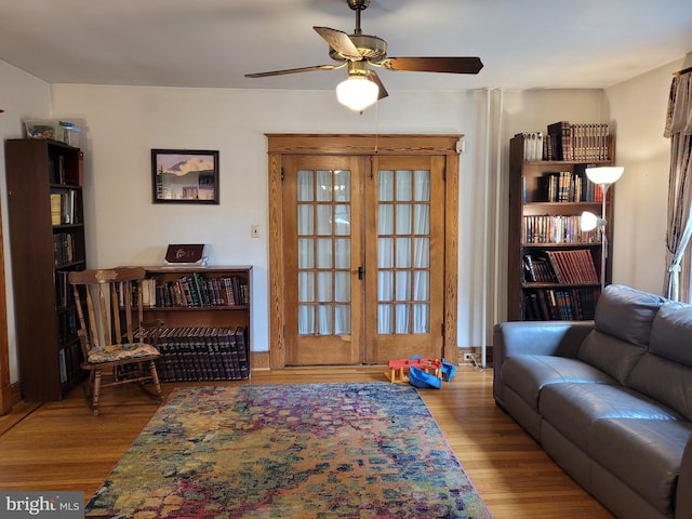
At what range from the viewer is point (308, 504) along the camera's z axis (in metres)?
2.51

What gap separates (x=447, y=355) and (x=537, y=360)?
149 cm

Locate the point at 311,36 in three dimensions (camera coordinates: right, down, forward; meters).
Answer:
(-0.22, -1.42, 3.25)

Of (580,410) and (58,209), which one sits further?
(58,209)

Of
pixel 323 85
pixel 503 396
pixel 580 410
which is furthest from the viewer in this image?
pixel 323 85

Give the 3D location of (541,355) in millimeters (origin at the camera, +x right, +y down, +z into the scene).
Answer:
(1385, 679, 3623)

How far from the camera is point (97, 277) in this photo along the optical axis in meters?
3.96

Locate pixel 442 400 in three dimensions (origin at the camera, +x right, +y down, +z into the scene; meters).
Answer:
(0.75, 1.09, 3.96)

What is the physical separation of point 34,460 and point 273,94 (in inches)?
130

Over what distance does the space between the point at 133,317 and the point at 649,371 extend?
3.97 m

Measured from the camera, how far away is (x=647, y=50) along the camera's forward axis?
11.5 ft

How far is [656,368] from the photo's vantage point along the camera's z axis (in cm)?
287

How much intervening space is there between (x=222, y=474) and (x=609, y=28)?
346cm

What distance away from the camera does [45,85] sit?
4332mm

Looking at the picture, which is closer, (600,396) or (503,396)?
(600,396)

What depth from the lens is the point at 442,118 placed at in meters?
4.69

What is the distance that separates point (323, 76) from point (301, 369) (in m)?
2.58

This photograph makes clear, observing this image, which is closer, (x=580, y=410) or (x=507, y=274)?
(x=580, y=410)

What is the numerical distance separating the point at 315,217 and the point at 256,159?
0.74m

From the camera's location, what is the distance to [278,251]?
15.3 ft

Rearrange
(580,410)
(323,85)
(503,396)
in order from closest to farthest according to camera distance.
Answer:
1. (580,410)
2. (503,396)
3. (323,85)

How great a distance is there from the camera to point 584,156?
4.41 metres

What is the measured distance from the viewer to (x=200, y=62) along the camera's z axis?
376 cm
